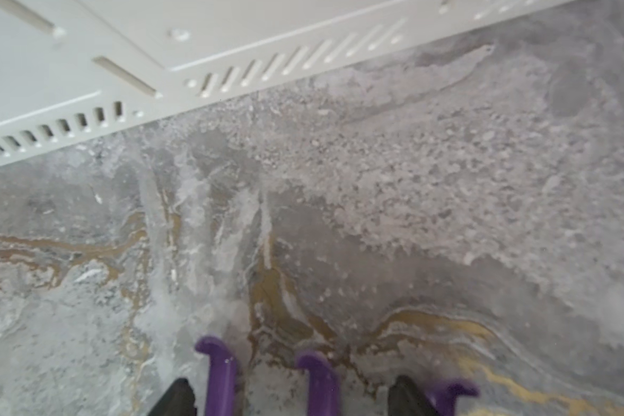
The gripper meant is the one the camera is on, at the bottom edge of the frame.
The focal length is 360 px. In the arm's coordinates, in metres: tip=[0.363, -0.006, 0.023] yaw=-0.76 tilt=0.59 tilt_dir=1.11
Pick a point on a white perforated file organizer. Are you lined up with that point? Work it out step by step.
White perforated file organizer: pixel (24, 18)
Where the gripper would land: (305, 379)
Error right in the image ~ -0.040 m
Error up in the image ~ 0.075 m
Image right, in the arm's axes = (cos(yaw), sin(yaw)) = (cos(-0.76), sin(-0.76)) = (0.725, -0.689)
Image up, in the arm's axes = (-sin(yaw), cos(yaw)) = (0.689, 0.725)
Move = error right * image right + error up * image up = -0.040 * (0.725, -0.689) + 0.075 * (0.689, 0.725) = (0.023, 0.082) m
Goal = tip + move = (0.363, -0.006) + (0.023, 0.082) = (0.386, 0.076) m
Length of the move = sqrt(0.023**2 + 0.082**2) = 0.085 m
Lined up (within 0.02 m)? 0.085 >= 0.02, so no
